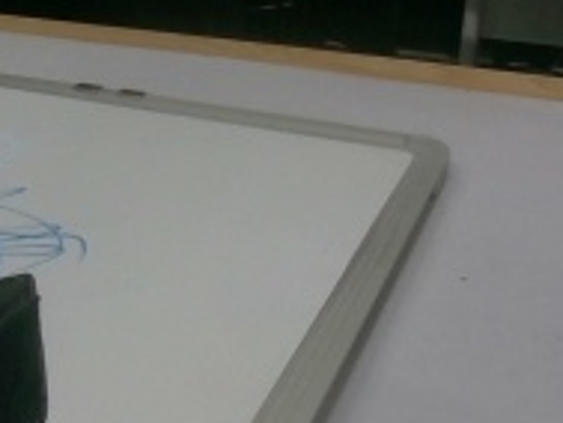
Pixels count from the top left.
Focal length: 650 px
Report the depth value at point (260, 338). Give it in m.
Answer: 0.227 meters from the camera.
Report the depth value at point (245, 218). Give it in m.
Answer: 0.291 meters from the camera.
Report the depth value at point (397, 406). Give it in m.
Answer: 0.205 meters from the camera.
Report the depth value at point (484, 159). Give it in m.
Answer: 0.343 meters from the camera.
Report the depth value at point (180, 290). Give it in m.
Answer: 0.250 meters from the camera.
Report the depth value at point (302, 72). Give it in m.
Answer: 0.462 meters from the camera.
